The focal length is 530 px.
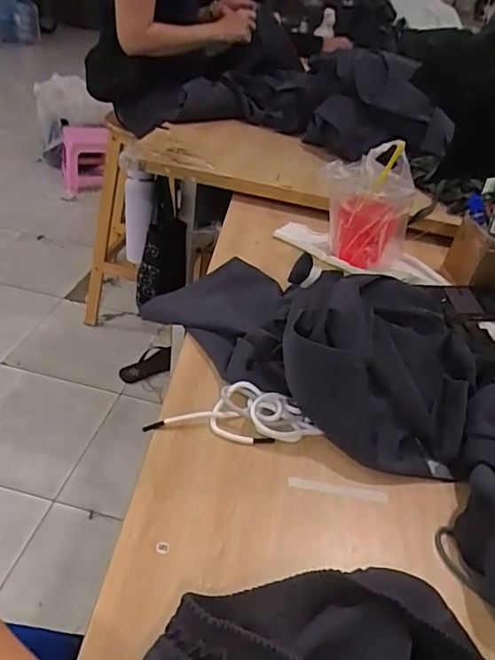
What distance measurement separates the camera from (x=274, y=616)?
39.3cm

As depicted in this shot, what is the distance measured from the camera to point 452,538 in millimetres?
488

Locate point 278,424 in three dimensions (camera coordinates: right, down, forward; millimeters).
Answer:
(33, 101, 560)

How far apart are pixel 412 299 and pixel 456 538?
280 mm

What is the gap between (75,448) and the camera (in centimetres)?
145.0

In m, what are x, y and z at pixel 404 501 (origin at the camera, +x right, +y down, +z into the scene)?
(0.155, 0.169, 0.519)

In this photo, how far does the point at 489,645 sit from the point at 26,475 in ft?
4.083

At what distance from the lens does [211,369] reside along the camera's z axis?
2.102 ft

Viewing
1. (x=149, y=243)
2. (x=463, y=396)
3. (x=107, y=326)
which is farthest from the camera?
(x=107, y=326)

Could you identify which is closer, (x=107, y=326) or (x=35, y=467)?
(x=35, y=467)

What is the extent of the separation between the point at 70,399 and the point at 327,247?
38.98 inches

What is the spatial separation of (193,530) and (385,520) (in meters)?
0.182

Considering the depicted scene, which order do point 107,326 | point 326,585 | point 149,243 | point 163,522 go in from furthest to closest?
point 107,326, point 149,243, point 163,522, point 326,585

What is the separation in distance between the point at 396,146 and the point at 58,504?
1115mm

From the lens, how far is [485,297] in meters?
0.787

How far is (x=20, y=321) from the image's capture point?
77.63 inches

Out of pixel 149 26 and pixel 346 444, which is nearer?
pixel 346 444

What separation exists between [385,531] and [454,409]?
0.601 feet

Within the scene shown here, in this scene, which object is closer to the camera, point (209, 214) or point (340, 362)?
point (340, 362)

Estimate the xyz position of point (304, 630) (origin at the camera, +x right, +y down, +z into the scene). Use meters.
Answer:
(0.042, 0.221, 0.388)

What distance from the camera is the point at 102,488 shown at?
134.7 centimetres

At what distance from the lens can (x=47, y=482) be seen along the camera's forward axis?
1.372 m

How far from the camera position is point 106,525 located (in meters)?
1.286
